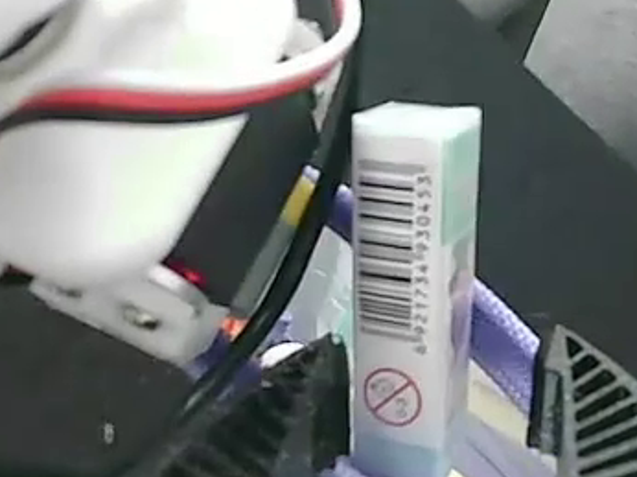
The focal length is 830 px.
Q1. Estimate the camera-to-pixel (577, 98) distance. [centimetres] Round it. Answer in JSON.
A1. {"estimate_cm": 58}

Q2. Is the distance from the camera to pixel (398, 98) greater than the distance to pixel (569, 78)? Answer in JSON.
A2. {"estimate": false}

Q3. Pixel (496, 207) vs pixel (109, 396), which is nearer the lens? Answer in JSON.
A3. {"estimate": "pixel (109, 396)"}

